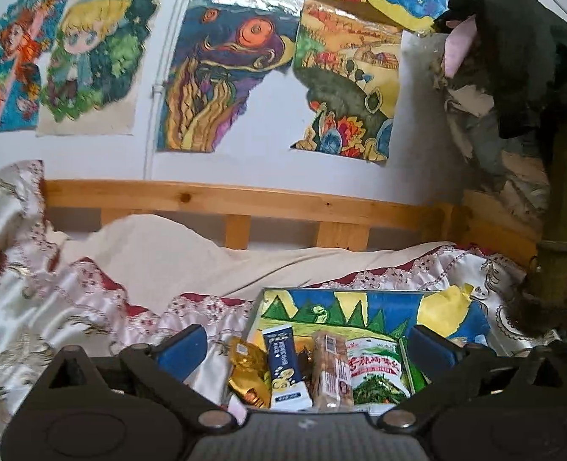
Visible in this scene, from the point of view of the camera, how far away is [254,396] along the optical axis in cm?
30.6

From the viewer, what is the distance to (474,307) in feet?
1.416

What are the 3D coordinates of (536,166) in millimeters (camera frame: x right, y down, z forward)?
(451, -126, 423)

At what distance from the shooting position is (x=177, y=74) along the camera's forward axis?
58.5 centimetres

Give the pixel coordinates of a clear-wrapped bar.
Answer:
[331, 374]

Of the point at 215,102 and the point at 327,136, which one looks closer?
the point at 215,102

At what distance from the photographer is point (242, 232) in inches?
24.75

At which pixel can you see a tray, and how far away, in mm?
[372,296], 505 mm

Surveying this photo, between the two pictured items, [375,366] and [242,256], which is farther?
[242,256]

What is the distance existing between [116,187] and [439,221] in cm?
74.4

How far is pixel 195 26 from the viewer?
56.4cm

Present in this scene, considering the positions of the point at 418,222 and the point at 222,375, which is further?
the point at 418,222

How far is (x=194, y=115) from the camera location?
616mm

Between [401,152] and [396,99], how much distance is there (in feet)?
0.448

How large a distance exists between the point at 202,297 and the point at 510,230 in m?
0.633

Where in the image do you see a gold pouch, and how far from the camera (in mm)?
(247, 374), 334 mm

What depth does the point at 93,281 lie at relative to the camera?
0.410m

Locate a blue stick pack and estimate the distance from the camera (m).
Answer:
(284, 372), 0.353 m

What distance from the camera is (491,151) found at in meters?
0.522

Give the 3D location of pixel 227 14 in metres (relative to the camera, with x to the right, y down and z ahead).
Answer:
(-0.132, -0.480, 0.571)

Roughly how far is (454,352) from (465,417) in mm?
44
